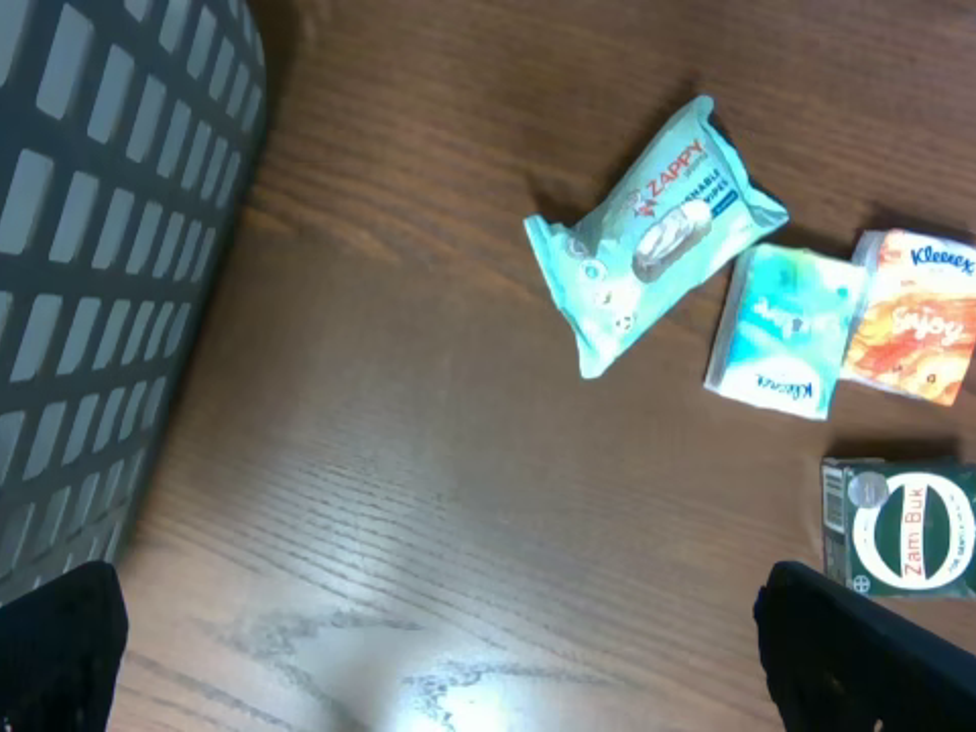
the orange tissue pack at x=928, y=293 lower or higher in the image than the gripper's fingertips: Higher
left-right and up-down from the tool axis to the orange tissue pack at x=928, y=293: Right: 0.22 metres, down: 0.03 metres
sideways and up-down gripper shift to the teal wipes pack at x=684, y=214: Right: 0.11 metres, up: 0.00 metres
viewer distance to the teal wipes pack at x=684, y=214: 0.30 metres
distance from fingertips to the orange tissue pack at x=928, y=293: 0.31 metres
